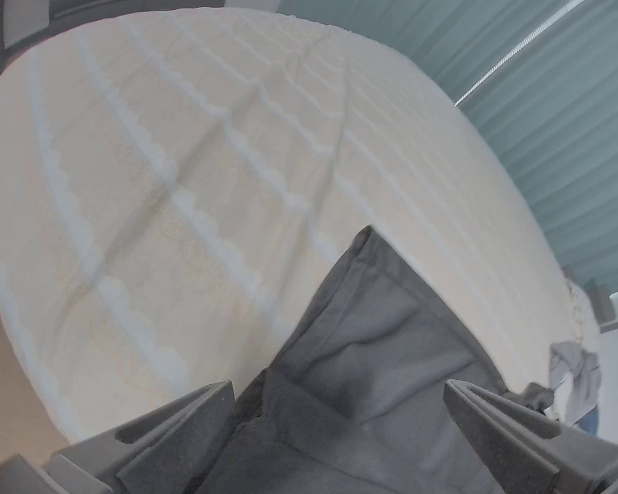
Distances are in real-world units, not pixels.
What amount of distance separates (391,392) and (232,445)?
0.418 ft

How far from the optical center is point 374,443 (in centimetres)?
13.3

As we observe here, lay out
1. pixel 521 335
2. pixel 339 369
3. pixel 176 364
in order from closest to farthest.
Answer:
pixel 176 364, pixel 339 369, pixel 521 335

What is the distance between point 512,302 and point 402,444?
37.6cm

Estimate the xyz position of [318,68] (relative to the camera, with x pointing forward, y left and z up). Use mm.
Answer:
(368, -9, 329)

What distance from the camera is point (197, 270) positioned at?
150mm

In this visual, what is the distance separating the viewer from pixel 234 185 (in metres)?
0.19

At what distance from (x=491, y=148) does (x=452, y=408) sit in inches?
62.70

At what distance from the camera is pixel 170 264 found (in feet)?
0.47

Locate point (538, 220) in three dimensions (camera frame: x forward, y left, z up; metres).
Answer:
(1.034, -1.440, 0.222)

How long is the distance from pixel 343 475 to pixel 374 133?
409mm

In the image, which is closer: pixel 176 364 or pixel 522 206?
pixel 176 364

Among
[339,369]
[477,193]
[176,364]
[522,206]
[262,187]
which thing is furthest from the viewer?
[522,206]

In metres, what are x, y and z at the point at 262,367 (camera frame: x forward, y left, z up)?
(0.139, 0.032, -0.079)

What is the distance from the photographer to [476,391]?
0.205 feet

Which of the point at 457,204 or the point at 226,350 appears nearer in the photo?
the point at 226,350

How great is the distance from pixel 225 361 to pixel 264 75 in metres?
0.34

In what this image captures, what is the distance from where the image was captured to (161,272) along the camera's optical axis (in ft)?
0.46

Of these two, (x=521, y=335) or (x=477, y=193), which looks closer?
(x=521, y=335)

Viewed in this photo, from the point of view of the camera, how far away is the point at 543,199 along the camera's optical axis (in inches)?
38.11

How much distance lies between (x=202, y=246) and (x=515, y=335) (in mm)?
492

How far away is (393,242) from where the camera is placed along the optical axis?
0.801ft

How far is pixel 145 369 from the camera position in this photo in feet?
0.36
